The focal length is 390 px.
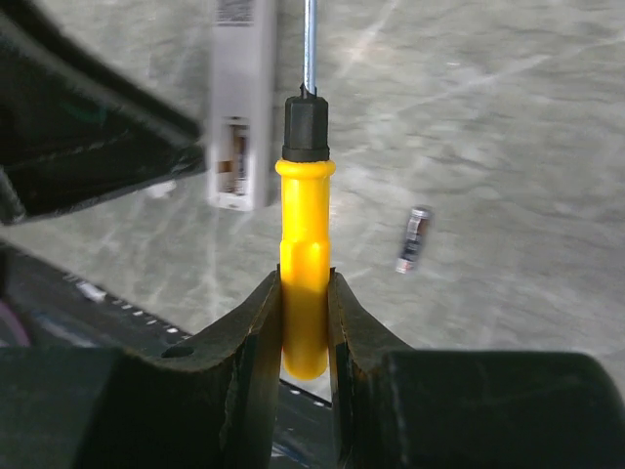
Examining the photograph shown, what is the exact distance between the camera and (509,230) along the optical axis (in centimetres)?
22.4

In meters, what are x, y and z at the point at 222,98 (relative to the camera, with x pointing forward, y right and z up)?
(0.245, -0.062, 0.086)

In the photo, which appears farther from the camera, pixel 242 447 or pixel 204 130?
pixel 204 130

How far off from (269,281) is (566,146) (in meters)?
0.179

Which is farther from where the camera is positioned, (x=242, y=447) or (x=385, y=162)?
(x=385, y=162)

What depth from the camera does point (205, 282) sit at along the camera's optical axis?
1.023ft

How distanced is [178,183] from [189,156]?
0.113m

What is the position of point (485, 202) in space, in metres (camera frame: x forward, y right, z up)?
(0.225, 0.098, 0.017)

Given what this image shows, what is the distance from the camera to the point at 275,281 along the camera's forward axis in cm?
12.9

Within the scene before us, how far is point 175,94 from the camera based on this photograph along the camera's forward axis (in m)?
0.280

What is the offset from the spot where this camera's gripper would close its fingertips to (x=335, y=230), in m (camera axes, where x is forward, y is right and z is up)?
(0.113, 0.016, 0.020)

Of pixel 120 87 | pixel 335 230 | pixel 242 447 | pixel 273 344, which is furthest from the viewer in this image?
pixel 335 230

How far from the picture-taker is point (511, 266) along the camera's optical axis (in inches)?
9.01

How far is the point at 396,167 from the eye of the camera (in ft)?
0.781

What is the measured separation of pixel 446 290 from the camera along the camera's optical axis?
0.246 metres

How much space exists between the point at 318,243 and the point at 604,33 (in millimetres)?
186

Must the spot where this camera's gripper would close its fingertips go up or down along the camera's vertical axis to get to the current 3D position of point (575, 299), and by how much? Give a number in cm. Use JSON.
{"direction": "down", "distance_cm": 2.0}

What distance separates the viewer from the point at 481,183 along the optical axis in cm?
22.4

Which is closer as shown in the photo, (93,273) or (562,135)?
(562,135)

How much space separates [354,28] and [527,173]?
131 millimetres

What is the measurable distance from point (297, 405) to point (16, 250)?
0.324 metres

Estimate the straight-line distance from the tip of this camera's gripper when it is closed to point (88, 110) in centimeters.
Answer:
11.7

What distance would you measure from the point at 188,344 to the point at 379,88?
196mm

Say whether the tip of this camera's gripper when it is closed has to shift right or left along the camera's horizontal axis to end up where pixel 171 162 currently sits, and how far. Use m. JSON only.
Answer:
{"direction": "left", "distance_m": 0.068}

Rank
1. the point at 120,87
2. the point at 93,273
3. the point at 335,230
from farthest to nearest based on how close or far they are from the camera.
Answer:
the point at 93,273 > the point at 335,230 > the point at 120,87

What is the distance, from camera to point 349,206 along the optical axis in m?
0.255

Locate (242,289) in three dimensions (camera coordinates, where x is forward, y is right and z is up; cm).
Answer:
(30.1, -6.0, -4.5)
